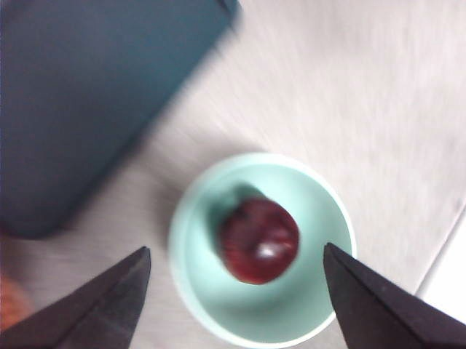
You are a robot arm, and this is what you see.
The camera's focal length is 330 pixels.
**how far is the plum from the camera along each axis (x right, y down, z forward)? give three numbers in centimeters.**
(1.3, 3.7, 21.0)

